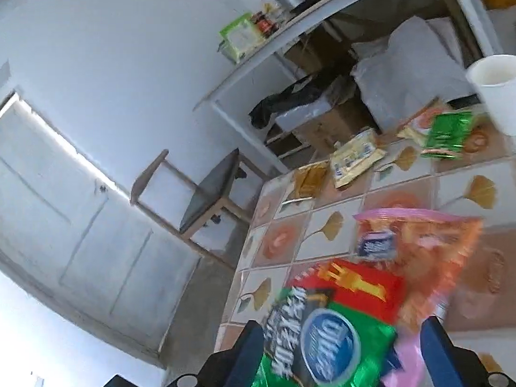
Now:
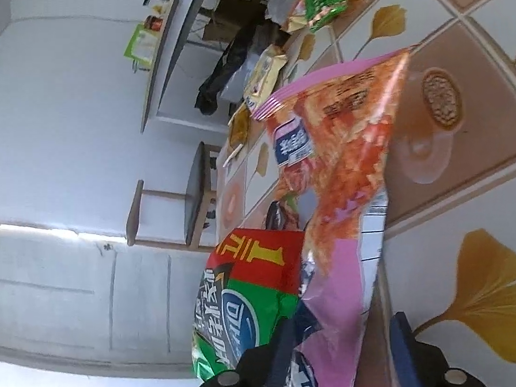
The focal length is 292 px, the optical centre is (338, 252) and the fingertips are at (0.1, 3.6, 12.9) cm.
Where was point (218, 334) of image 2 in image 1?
[289, 347]
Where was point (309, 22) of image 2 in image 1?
[424, 149]
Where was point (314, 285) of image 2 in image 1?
[404, 338]
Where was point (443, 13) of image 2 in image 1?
out of view
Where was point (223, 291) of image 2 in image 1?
[319, 310]
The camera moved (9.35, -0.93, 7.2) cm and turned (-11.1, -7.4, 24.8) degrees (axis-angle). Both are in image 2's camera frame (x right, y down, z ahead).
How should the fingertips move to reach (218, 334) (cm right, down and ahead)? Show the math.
Match in image 1: (289, 347)
Lens distortion: too large to triangulate
Depth by eye ≈ 16.5 cm
Right of the camera ≈ -7.4 cm
Down from the camera ≈ 5.1 cm
Offset = (right, down, depth) − fingertips = (-7.4, 5.1, 16.5) − (0.1, 3.6, 12.9) = (-7.5, 1.5, 3.6) cm
Between the fingers? no
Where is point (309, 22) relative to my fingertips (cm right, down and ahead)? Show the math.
Match in image 1: (424, 149)
Lens distortion: too large to triangulate
Depth by eye ≈ 20.6 cm
Right of the camera ≈ -2.7 cm
Down from the camera ≈ -21.3 cm
Offset = (right, down, depth) − fingertips = (-2.7, -21.3, 20.6) − (0.1, 3.6, 12.9) = (-2.8, -24.9, 7.7) cm
Between the fingers? no
